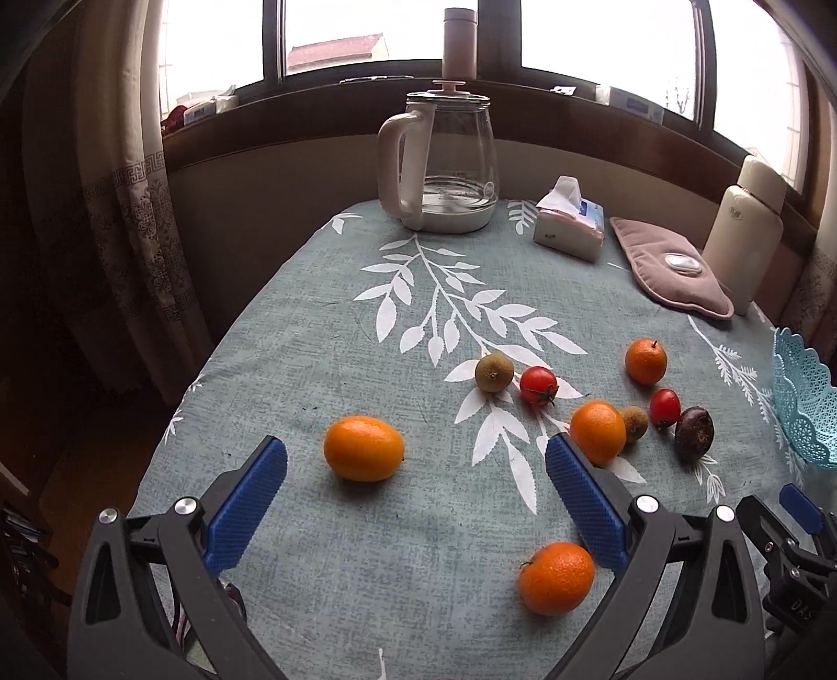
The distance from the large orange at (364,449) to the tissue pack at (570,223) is 14 in.
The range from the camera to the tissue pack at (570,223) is 14 in.
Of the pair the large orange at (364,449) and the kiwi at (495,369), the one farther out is the kiwi.
